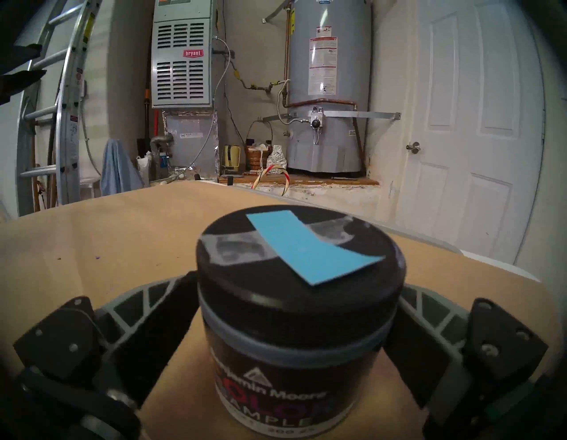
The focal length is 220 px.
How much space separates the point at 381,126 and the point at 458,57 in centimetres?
71.0

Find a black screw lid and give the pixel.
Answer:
(298, 276)

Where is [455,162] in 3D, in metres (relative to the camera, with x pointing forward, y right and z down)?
(0.928, 0.848, -0.255)

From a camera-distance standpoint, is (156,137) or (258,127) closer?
(156,137)

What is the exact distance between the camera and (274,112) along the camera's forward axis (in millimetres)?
1931

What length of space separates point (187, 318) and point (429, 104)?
1.455 metres

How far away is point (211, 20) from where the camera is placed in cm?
105.4

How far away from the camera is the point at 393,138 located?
1381 mm

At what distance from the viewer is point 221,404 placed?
0.085 m

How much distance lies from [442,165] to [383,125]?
600 mm

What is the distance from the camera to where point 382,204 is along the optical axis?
1.508 meters

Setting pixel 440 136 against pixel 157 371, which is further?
pixel 440 136

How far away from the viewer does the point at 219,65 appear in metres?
1.266

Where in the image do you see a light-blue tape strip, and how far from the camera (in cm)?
(309, 249), 6.9 cm

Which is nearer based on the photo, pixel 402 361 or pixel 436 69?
pixel 402 361

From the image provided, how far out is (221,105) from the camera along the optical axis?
1.554 m

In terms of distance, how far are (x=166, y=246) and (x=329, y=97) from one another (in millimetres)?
1498

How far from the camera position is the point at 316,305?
5.1cm

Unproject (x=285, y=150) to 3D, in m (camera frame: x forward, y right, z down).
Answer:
(1.837, 0.048, -0.559)
